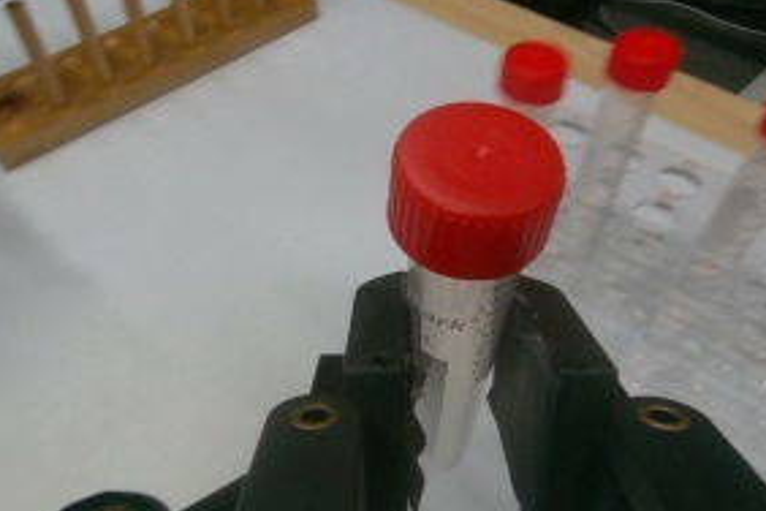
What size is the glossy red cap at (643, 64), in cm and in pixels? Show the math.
Actual size ≈ 2.1 cm
Opposite edges: (637, 91), (652, 28)
Size in the image = √((652 − 637)² + (91 − 28)²) = 65 px
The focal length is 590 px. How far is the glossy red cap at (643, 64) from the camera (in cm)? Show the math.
Distance from the camera = focal length × actual size / size in the image = 590 × 2.1 / 65 = 19.1 cm
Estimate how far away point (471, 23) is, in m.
0.480
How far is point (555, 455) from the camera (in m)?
0.076
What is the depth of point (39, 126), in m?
0.330
